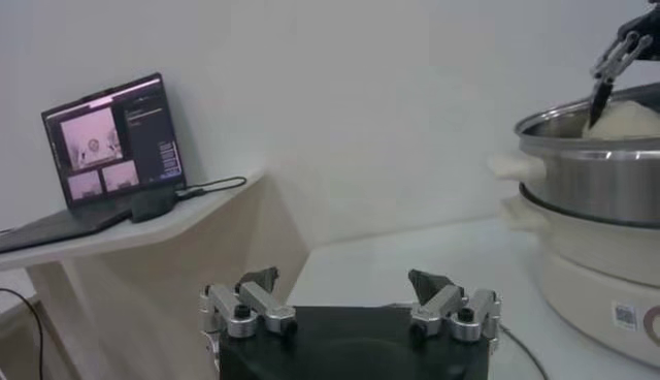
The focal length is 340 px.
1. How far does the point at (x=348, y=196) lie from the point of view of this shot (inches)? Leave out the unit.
29.5
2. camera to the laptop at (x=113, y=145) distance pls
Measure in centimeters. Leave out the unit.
77.6
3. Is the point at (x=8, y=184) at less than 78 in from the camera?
yes
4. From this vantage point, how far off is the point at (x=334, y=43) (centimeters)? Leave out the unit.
66.8
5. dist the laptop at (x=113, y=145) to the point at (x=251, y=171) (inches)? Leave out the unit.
12.8
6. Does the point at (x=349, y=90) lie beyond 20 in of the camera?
yes
